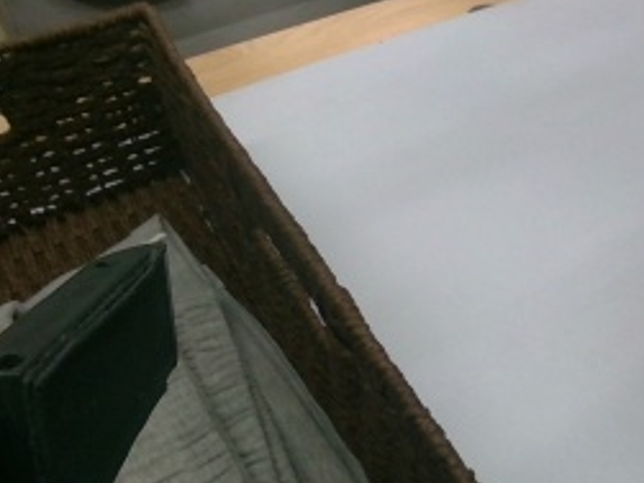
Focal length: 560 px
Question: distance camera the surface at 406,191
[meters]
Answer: About 0.381 m.

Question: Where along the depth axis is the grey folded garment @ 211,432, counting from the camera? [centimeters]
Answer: Its depth is about 24.1 cm.

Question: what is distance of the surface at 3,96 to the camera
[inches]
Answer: The surface at 3,96 sits about 12.4 in away.

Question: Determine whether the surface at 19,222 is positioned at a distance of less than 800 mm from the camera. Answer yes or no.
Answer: Yes.

